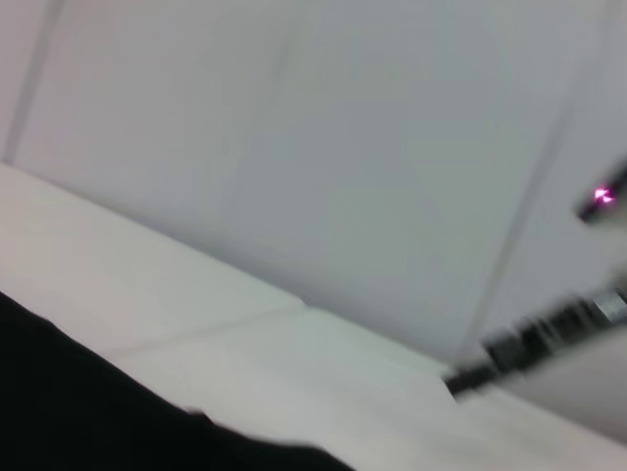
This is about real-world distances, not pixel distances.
The distance from pixel 114,49 to pixel 285,103 is 0.266 m.
When pixel 625,32 and pixel 220,156 are compared by distance to the camera, the closer is pixel 625,32.
Straight-line distance, pixel 328,164 to pixel 220,156: 0.152 m.
